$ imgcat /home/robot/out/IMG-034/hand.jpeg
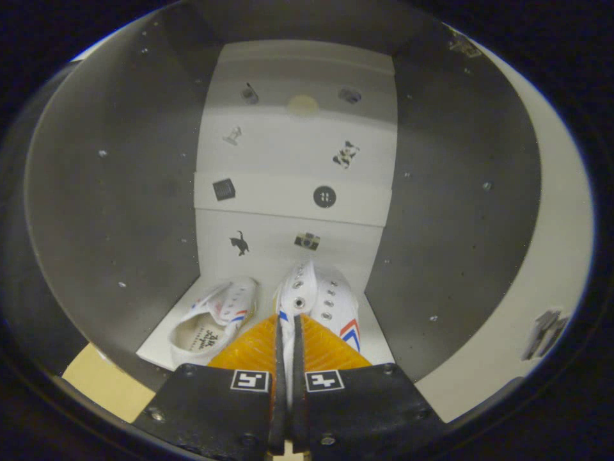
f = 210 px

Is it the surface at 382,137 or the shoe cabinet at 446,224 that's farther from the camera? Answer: the surface at 382,137
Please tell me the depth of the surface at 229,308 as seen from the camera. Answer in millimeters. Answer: 246 mm
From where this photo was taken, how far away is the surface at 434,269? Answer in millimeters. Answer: 198 mm
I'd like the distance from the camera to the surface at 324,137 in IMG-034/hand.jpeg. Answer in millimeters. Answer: 319 mm
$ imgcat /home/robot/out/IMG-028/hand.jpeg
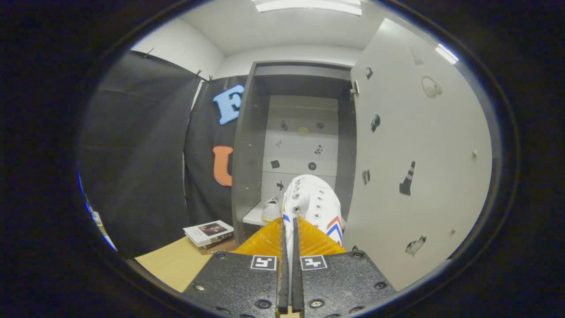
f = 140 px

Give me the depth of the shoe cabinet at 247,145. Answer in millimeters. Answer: 458 mm
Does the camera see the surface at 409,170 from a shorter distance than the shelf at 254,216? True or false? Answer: true
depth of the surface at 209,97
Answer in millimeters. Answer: 969 mm
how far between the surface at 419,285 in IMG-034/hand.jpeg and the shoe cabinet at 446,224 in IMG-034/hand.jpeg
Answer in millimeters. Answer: 89 mm
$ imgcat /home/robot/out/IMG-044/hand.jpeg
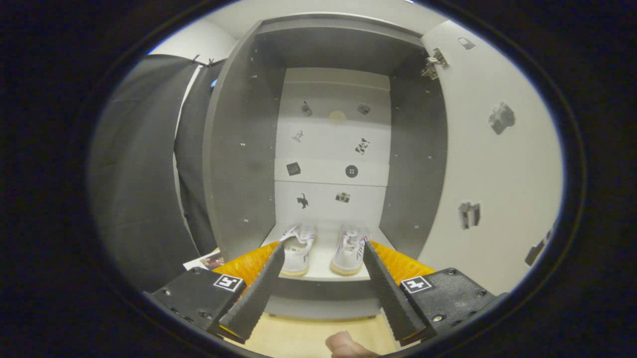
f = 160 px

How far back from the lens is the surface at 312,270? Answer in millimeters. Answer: 299 mm
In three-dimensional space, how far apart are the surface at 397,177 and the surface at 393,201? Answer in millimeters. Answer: 78 mm
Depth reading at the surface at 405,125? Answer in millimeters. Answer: 352 mm
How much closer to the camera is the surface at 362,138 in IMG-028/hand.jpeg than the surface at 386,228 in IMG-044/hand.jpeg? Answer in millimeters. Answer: 99 mm
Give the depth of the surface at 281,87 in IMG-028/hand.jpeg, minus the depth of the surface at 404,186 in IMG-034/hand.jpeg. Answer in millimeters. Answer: 258 mm
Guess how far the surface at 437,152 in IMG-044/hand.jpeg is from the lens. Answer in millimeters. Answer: 227 mm
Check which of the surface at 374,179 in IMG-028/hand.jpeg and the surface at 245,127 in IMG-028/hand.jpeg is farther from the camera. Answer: the surface at 245,127 in IMG-028/hand.jpeg
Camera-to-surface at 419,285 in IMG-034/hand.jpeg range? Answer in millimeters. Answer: 221 mm
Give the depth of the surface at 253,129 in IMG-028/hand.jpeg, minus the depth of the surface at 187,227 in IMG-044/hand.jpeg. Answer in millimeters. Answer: -235 mm
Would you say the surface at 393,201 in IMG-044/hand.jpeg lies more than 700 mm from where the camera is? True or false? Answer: false
